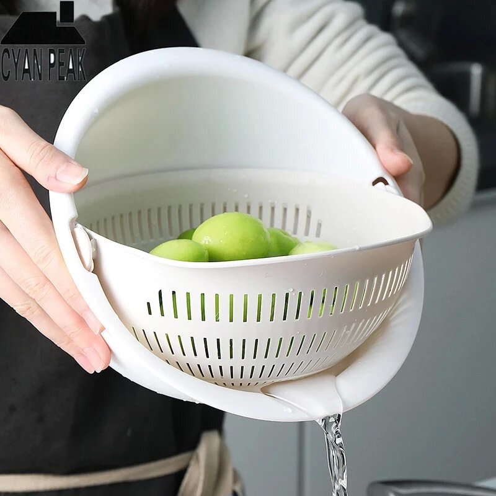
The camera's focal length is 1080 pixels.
What's the real length of the green fruit at column 233, row 237, longest dimension? Reply in plain English.
Roughly 4.7cm at its longest.
How far is the inner strainer basket at column 252, row 292 from me, looking through this camera? Reply in plain English.
The inner strainer basket at column 252, row 292 sits about 57.5cm away.
What depth would a depth sensor at the camera report for the pouring spout at column 309, row 395? Reply in plain English.
Somewhere near 62.3cm.
Estimate how far from the lens the green fruit at column 233, row 237 is. Reply in plain English.
Around 66.1cm.
